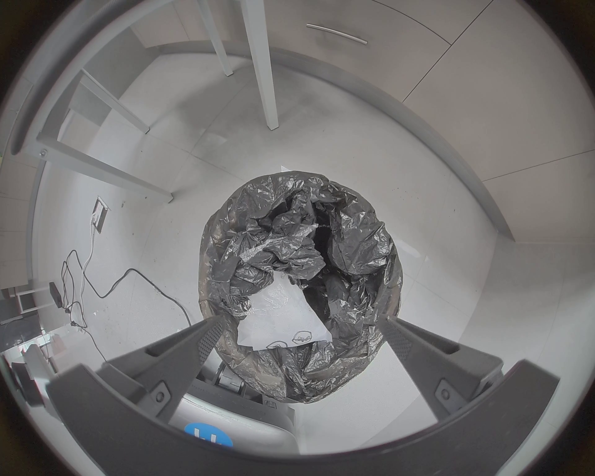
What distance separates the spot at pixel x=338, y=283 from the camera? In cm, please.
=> From the lens, the spot at pixel x=338, y=283 is about 19.0 cm away.
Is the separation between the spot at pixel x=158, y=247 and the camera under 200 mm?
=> No
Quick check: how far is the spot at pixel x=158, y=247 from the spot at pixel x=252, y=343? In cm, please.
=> Straight-line distance, the spot at pixel x=158, y=247 to the spot at pixel x=252, y=343: 44.6 cm.
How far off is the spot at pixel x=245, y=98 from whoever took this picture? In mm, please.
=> Seen from the camera, the spot at pixel x=245, y=98 lies at a depth of 402 mm.
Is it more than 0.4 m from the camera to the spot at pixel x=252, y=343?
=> No
